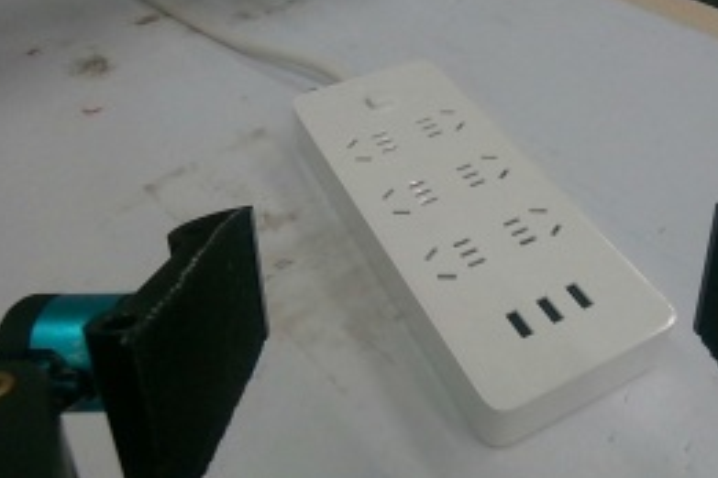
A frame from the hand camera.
> I'd like to know the width of the white power strip. Round it.
9 centimetres
> what depth is the white power strip at
Round it.
23 centimetres
